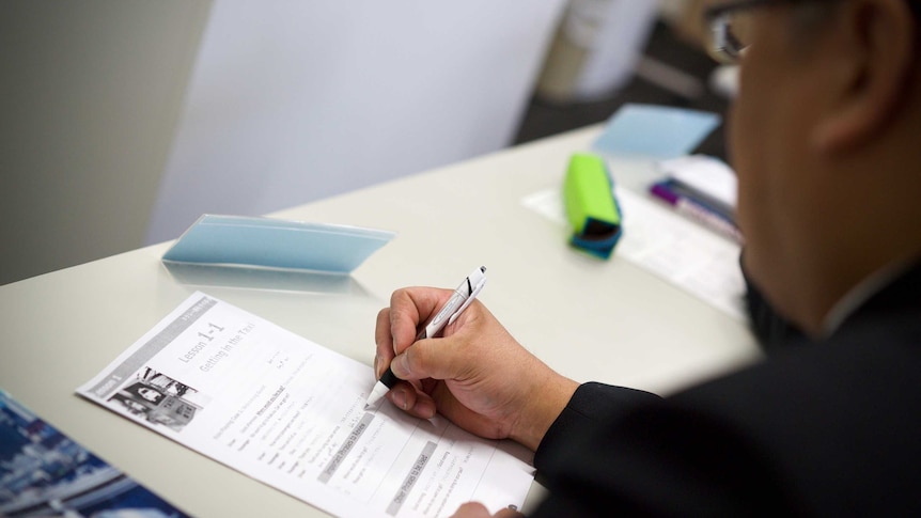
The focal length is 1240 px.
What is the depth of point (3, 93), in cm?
121.1
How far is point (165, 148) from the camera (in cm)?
137.1
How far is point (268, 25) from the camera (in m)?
1.41
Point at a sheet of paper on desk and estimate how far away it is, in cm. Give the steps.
Pixel: (667, 247)
Opposite edges: (539, 191), (744, 285)
Apparent size = sqrt((744 - 539)^2 + (285 - 191)^2) = 226 px
Actual size: about 23.0 cm
Distance from the camera = focal length * actual size / apparent size = 1240 * 23.0 / 226 = 126.2 cm
